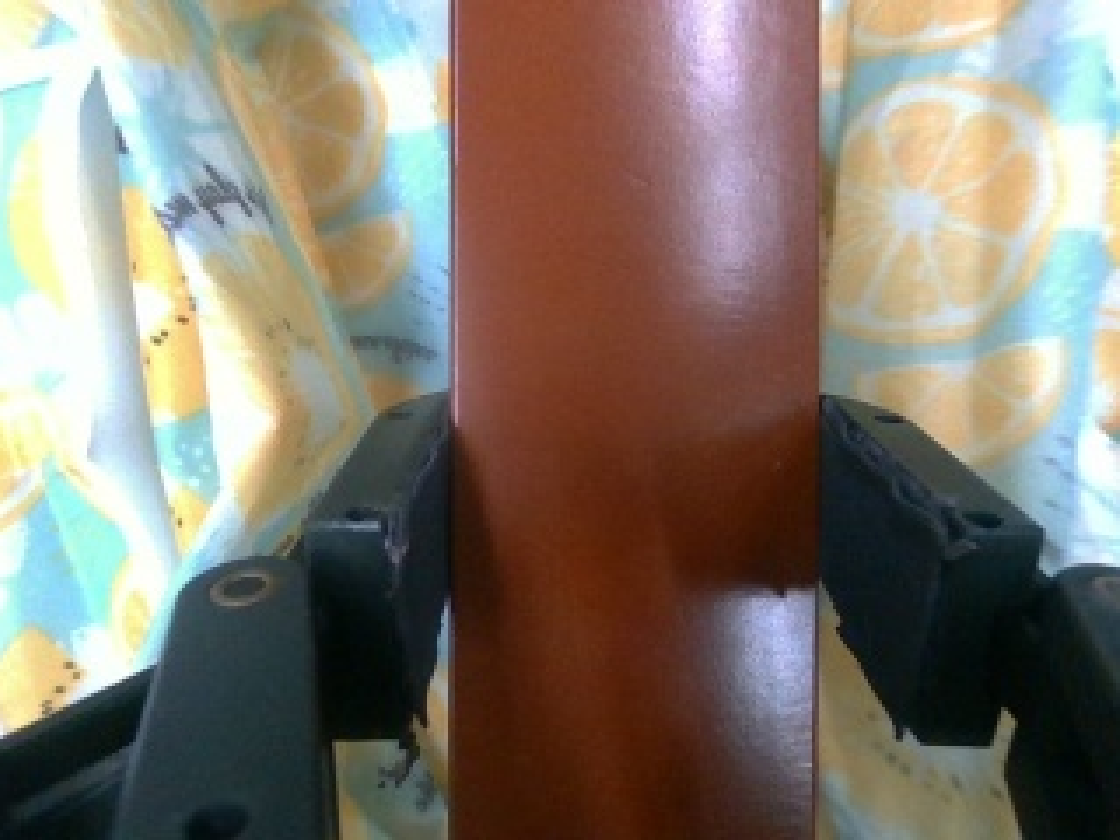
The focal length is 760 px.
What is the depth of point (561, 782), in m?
0.084
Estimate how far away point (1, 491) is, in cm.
15.4
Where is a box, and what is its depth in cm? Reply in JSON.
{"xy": [631, 351], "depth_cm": 8.7}
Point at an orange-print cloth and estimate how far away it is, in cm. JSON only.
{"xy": [974, 211], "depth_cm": 13.2}
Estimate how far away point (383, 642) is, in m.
0.068
